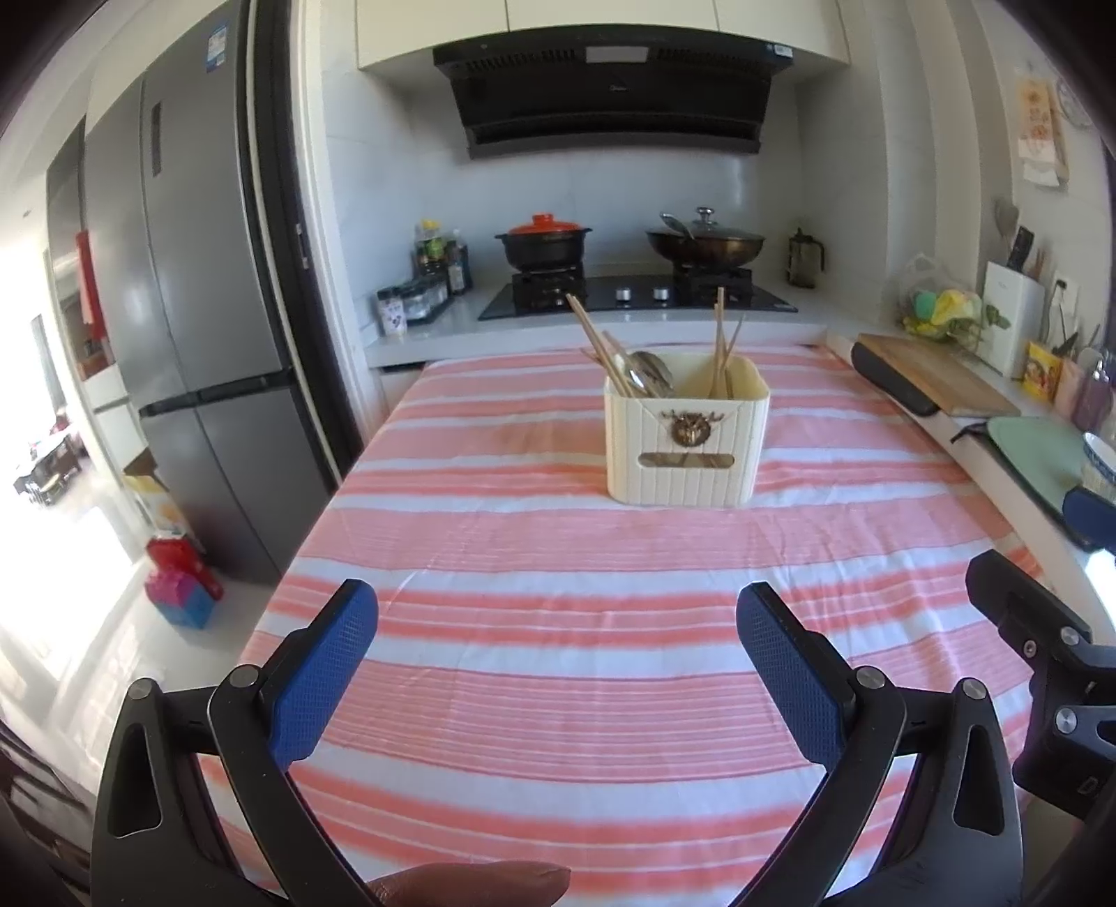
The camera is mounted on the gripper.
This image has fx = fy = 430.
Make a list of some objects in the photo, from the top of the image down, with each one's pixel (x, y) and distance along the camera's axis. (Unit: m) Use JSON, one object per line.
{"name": "black pot", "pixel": [555, 250], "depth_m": 0.974}
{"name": "black gas stove", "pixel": [537, 293], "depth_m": 1.017}
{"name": "metal spoon", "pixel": [651, 365], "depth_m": 0.470}
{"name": "metal spoon", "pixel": [643, 383], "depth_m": 0.470}

